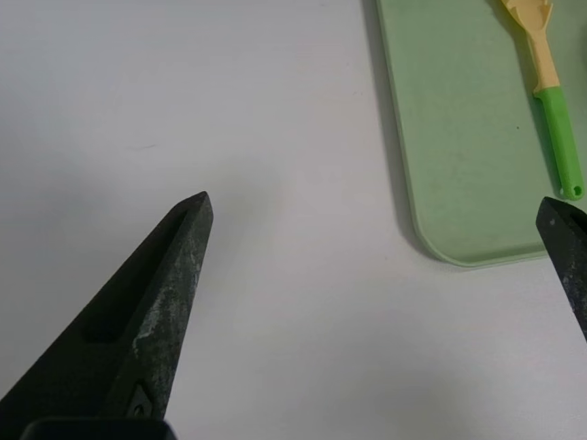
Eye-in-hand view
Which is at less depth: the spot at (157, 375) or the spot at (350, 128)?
the spot at (157, 375)
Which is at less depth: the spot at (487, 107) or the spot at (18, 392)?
the spot at (18, 392)
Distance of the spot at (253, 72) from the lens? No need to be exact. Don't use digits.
two hundred sixty-eight millimetres
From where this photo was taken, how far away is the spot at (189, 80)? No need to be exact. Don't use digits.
two hundred sixty-four millimetres
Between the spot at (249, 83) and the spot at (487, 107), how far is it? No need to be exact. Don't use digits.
one hundred fifty-four millimetres
